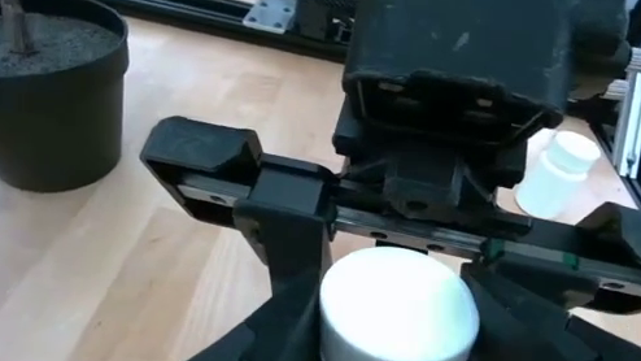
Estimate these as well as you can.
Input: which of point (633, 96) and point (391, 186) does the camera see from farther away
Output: point (633, 96)
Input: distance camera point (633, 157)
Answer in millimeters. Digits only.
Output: 434
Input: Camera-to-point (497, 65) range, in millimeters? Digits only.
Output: 90
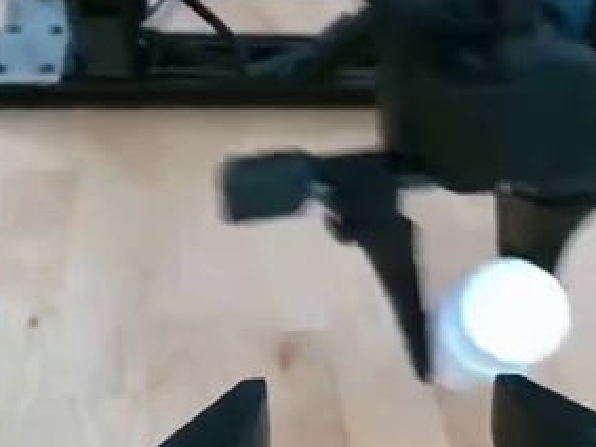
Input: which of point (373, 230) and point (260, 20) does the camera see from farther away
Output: point (260, 20)
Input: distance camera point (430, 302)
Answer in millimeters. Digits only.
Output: 378
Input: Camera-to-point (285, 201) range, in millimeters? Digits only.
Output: 242
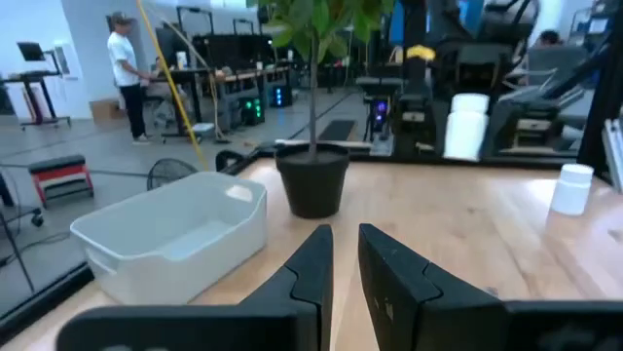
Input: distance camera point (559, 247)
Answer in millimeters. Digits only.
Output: 396
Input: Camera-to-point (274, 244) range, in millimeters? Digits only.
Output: 433
